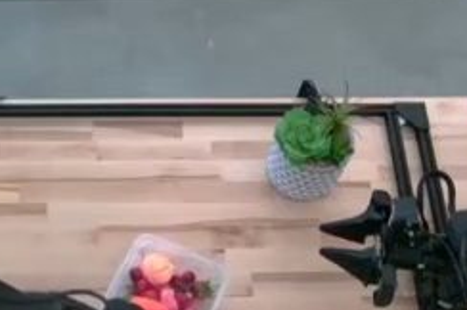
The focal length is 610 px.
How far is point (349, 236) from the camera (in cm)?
90.0
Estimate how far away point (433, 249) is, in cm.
81.9
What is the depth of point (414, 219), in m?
0.790
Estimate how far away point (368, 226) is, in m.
0.884
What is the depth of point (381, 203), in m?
0.885
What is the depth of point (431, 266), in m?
0.832
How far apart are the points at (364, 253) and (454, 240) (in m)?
0.113
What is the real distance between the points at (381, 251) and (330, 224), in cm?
8.0
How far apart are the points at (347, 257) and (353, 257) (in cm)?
0.8
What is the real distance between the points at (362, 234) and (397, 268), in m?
0.106
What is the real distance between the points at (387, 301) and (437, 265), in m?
0.094
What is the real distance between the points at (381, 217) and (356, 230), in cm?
4.0
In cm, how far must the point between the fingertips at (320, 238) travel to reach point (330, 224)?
2.7
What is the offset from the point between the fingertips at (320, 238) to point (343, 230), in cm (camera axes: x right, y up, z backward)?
3.8, 1.0, -1.4
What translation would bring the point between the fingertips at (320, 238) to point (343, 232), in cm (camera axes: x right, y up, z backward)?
3.8, 0.7, -1.7
